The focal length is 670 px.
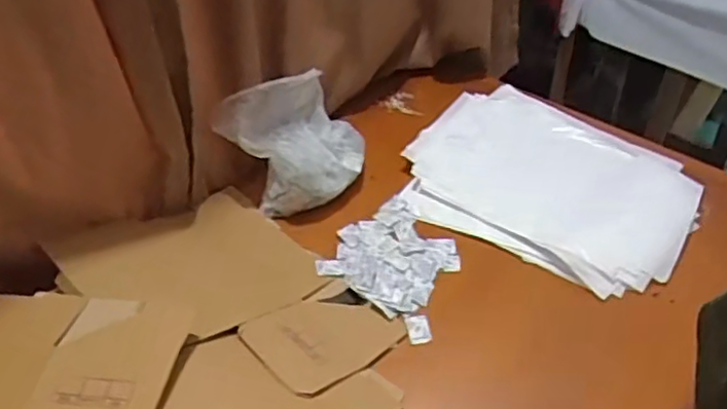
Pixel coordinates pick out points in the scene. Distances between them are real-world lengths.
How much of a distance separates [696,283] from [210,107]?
2.442 ft

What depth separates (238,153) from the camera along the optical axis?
105.9 cm

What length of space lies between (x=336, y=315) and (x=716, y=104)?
5.636 feet

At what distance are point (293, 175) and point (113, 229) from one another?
0.269 m

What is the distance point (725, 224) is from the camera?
39.90 inches

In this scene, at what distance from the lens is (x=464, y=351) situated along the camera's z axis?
0.896 meters

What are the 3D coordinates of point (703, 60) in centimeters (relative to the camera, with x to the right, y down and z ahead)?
(67.7, -28.7, 131.8)

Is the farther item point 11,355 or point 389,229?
point 389,229

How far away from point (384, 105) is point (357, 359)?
56.6cm

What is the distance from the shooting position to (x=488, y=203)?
3.393 feet

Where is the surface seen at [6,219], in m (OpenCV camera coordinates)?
(-0.434, 0.018, 0.830)

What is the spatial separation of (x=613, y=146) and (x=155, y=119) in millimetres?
731

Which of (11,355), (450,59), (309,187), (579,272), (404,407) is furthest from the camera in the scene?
(450,59)

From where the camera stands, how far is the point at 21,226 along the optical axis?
850 millimetres

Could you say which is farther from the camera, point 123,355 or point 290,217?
point 290,217

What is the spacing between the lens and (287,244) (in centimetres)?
104.4

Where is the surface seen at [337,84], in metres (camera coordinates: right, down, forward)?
(-0.053, -0.247, 1.384)

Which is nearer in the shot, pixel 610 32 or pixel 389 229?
pixel 389 229

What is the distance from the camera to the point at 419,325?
90.1 centimetres

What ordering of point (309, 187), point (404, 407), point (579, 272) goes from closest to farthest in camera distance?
point (404, 407) → point (579, 272) → point (309, 187)

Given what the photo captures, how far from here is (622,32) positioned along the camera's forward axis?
1.371 metres

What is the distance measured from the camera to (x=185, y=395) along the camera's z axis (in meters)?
0.729

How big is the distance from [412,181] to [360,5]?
0.353 meters
